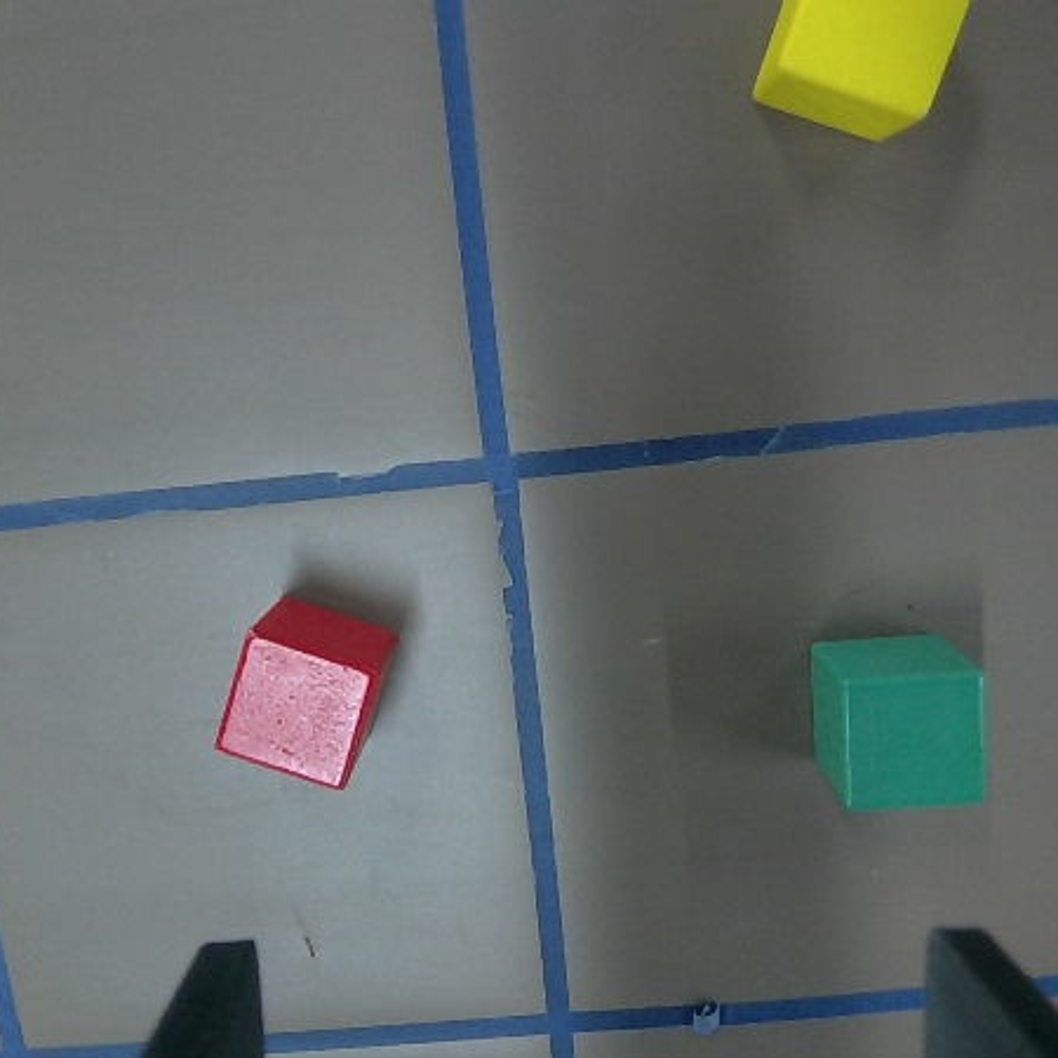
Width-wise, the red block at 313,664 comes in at 49 mm.
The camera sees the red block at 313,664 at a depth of 378 mm.
